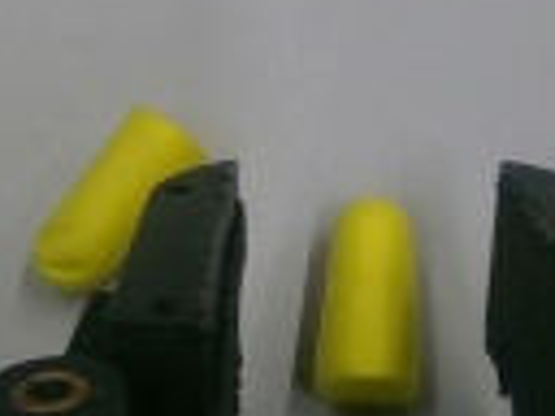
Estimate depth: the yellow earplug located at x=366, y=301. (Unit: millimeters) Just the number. 111
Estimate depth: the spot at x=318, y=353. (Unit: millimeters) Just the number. 112
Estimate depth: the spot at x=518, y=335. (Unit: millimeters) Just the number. 92
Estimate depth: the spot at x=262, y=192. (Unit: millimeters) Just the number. 130
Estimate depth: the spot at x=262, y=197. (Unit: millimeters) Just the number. 130
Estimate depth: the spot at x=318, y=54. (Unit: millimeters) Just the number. 139
